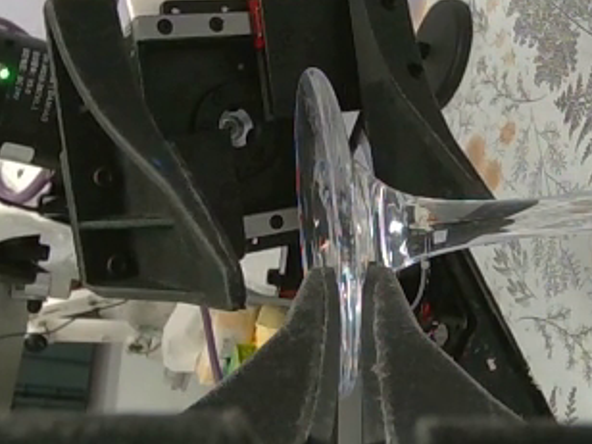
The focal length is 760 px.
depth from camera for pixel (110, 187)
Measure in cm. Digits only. 25.6
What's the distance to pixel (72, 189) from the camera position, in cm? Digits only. 25.2
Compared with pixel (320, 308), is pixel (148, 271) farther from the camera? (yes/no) yes
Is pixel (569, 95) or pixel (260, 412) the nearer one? pixel (260, 412)
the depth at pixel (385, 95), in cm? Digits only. 28.4
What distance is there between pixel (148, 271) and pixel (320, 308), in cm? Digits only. 14.5
